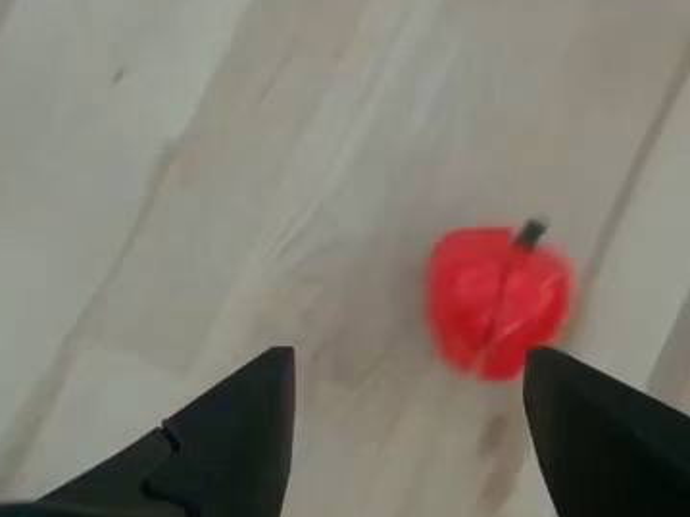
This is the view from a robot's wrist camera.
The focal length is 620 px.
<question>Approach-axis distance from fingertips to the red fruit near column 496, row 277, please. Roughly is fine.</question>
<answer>5 inches</answer>
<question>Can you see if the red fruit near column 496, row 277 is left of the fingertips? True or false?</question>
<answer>False</answer>
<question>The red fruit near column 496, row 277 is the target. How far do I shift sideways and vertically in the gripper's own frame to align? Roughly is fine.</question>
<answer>2 inches right, then 1 inch down</answer>
